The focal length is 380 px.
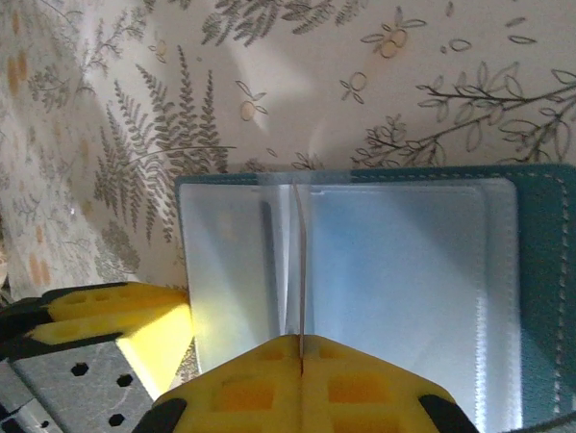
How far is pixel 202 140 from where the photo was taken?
174mm

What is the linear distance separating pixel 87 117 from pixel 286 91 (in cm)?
19.0

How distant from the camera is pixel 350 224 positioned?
0.373 feet

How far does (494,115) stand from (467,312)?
49mm

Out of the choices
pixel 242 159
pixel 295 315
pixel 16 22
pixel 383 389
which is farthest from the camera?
pixel 16 22

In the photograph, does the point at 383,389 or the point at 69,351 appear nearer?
the point at 383,389

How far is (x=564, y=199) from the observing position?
76 mm

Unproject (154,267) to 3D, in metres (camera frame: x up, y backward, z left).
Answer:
(-0.030, -0.221, 0.078)

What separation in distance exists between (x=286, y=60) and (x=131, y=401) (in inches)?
5.77

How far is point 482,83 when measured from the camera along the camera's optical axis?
91mm

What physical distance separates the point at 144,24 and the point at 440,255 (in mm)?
189

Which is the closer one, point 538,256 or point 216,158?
point 538,256

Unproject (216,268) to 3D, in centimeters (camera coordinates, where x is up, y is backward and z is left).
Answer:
(-2.2, -16.0, 3.0)

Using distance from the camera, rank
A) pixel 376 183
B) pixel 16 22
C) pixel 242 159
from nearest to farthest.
pixel 376 183
pixel 242 159
pixel 16 22

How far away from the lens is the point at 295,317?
134mm

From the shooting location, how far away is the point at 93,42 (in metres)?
0.24

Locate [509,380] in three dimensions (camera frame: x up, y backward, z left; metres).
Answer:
(-0.039, -0.086, -0.052)

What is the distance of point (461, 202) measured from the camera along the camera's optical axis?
0.09m

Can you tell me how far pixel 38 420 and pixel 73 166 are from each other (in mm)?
204

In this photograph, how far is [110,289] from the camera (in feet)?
0.63

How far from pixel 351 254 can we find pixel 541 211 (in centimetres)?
5.2

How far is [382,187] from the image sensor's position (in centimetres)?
10.5

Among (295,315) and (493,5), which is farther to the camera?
(295,315)
